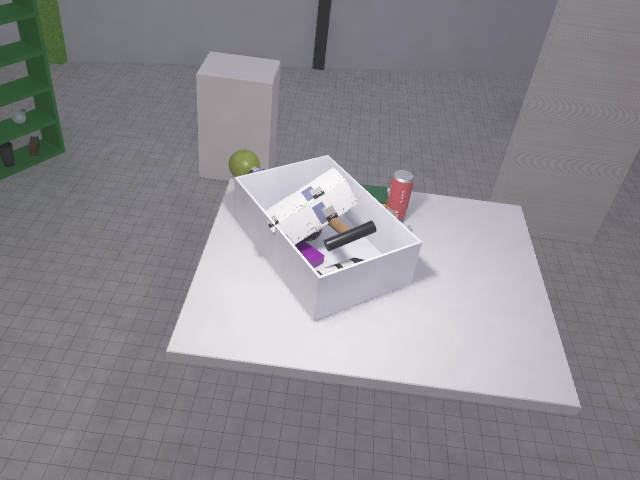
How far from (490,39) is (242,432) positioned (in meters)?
3.27

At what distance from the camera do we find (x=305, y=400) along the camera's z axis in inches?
76.34

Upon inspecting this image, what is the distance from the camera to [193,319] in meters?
1.21

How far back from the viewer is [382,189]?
61.90 inches

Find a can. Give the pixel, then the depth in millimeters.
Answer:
[400, 194], 1458 millimeters

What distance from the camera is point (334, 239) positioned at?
1227 millimetres

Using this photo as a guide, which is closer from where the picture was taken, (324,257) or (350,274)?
(350,274)

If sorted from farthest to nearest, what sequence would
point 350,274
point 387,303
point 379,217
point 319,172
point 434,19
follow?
point 434,19
point 319,172
point 379,217
point 387,303
point 350,274

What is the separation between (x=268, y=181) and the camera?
4.776 feet

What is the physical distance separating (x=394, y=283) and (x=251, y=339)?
13.56 inches

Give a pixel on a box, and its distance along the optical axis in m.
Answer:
(312, 206), 1.283 m

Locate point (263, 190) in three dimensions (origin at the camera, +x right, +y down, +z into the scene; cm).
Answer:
(-13.8, -12.1, 146.5)

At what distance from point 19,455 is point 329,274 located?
1.16 m

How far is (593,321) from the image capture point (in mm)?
2360

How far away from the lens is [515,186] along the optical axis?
2.59 metres

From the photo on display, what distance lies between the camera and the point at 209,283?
1289 mm

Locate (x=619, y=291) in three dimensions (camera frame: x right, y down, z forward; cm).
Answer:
(125.9, 21.6, 251.7)

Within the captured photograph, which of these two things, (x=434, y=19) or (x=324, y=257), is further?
(x=434, y=19)

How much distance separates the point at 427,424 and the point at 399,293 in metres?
0.77
